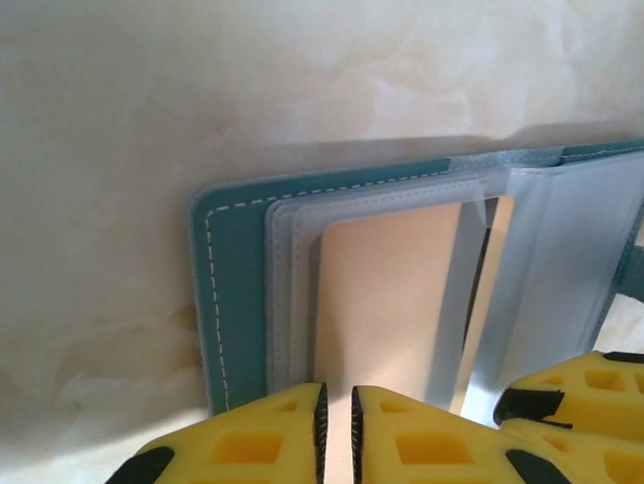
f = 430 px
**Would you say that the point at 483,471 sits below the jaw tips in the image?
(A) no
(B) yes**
(B)

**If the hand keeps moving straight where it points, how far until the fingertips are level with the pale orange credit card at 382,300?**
1.4 centimeters

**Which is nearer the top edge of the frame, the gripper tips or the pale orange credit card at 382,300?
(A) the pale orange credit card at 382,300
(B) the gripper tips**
(A)

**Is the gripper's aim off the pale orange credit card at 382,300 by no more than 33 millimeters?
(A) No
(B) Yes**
(B)

